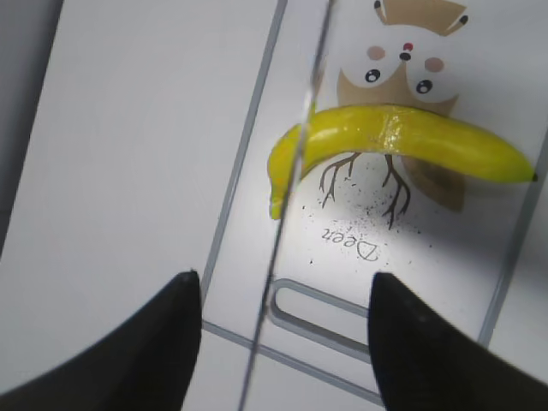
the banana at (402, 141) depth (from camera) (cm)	29.0
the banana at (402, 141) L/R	right
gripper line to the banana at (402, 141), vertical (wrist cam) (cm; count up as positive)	+0.4
